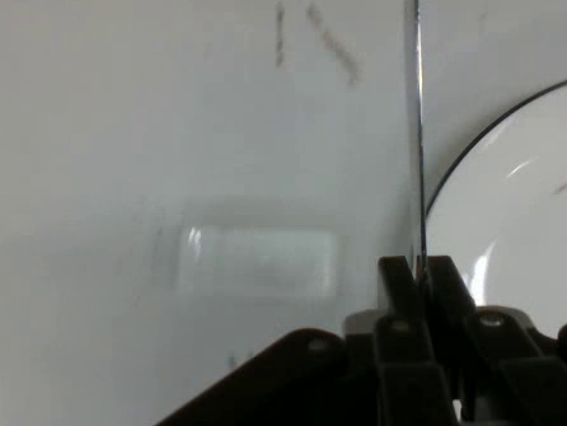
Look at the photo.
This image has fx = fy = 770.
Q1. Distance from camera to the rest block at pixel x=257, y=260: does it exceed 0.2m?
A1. yes

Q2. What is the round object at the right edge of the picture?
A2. A white plate with a dark rim

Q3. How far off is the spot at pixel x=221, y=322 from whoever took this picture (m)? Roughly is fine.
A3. about 0.37m

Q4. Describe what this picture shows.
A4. A black gripper holds a thin, shiny metal object upright in the view over a white surface, with part of a dark-rimmed white plate on the right and a clear or whitish rectangular piece on the left.

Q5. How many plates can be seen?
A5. There is one plate, partly in view.

